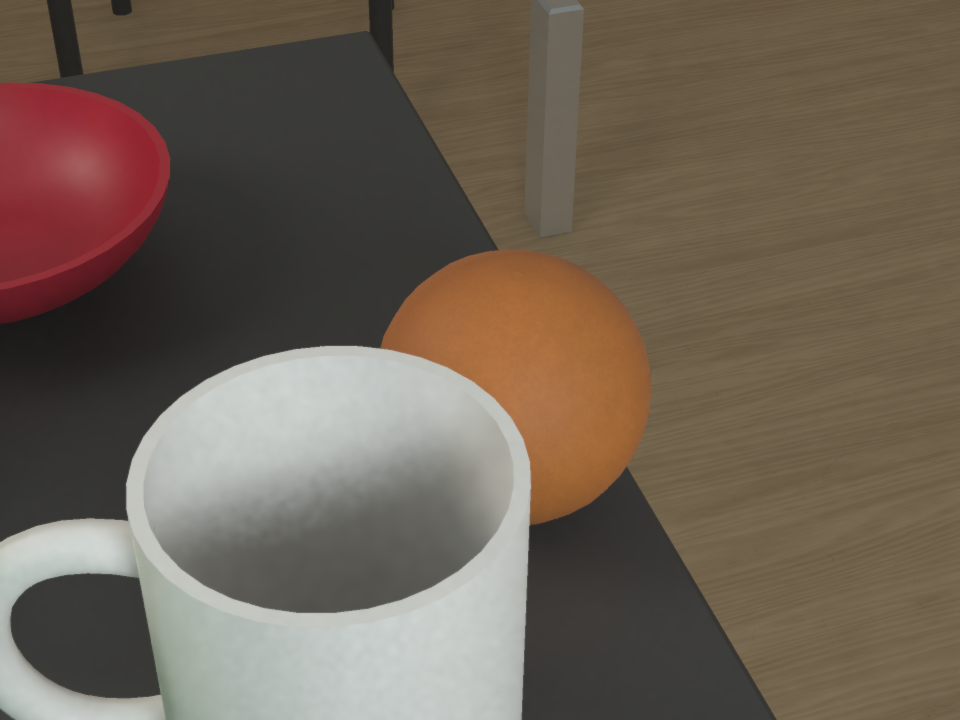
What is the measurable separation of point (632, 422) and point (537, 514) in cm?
3.1

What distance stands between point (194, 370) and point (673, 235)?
1.514 m

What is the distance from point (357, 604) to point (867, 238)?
164.6 cm

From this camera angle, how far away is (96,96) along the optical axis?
499 millimetres

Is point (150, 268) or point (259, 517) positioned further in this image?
point (150, 268)

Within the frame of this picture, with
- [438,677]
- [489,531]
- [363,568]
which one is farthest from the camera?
[363,568]

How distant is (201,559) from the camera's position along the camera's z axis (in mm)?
325

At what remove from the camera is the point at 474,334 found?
36.0 centimetres

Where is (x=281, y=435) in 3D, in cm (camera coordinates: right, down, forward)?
(-4.0, 1.5, 32.4)

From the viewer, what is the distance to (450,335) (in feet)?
1.189

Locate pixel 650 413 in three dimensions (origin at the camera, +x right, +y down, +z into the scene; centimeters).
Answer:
(17.7, 5.6, 167.5)

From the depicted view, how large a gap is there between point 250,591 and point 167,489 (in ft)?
0.163

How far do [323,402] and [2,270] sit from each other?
19.0cm

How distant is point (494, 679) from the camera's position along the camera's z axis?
0.294m

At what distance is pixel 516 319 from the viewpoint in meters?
0.360

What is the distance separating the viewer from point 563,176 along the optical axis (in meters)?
1.862

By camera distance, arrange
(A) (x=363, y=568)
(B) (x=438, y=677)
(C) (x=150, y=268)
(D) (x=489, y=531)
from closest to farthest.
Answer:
(B) (x=438, y=677), (D) (x=489, y=531), (A) (x=363, y=568), (C) (x=150, y=268)

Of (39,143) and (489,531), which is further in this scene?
(39,143)

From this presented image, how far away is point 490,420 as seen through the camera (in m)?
0.302

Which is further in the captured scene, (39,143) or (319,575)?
(39,143)

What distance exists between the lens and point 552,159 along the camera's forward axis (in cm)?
184.2

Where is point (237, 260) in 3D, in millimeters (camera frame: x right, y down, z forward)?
(-73, -30, 485)

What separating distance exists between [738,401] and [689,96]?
0.621 m
